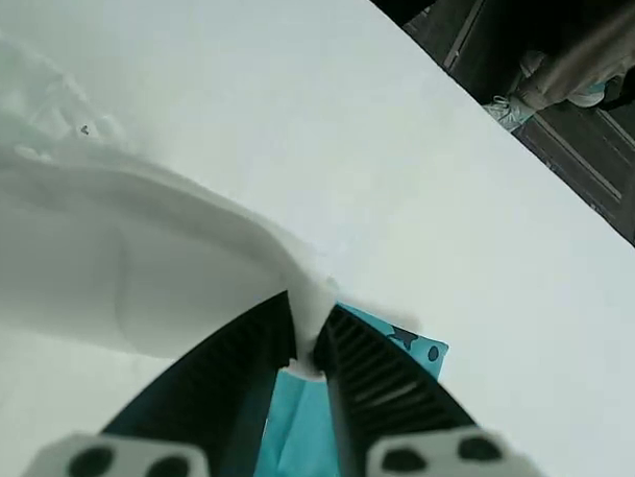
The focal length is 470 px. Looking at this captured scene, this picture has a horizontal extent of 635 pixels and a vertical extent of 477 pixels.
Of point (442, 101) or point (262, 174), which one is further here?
point (442, 101)

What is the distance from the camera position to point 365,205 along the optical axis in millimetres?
362

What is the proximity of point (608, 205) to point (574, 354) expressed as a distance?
1334 millimetres

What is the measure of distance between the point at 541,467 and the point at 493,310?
0.458 ft

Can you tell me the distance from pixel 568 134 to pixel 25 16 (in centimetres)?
156.4

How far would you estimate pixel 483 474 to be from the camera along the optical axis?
7.0cm

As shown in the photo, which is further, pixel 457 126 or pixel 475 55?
pixel 475 55

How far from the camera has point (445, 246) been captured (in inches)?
15.20

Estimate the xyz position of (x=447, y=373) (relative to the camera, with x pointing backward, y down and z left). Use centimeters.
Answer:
(-37.2, 10.7, -10.4)

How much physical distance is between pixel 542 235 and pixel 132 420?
0.421 metres

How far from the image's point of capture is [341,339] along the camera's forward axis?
11.7 cm

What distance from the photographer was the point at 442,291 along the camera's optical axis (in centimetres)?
37.9

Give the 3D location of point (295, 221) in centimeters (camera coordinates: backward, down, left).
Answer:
(-33.8, -1.2, 1.6)

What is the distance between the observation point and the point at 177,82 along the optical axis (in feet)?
1.039

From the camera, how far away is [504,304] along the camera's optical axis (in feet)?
1.321

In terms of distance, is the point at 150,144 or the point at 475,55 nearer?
the point at 150,144

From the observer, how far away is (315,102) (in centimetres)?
35.5

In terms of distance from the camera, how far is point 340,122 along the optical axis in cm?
36.1

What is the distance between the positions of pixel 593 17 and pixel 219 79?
1.330 m

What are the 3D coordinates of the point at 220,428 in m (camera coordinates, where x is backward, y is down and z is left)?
(-0.085, 0.034, 0.017)

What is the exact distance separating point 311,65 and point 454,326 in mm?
234

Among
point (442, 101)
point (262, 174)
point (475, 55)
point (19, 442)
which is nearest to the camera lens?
point (19, 442)

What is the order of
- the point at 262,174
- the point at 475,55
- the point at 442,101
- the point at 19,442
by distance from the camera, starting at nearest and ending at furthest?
the point at 19,442 < the point at 262,174 < the point at 442,101 < the point at 475,55
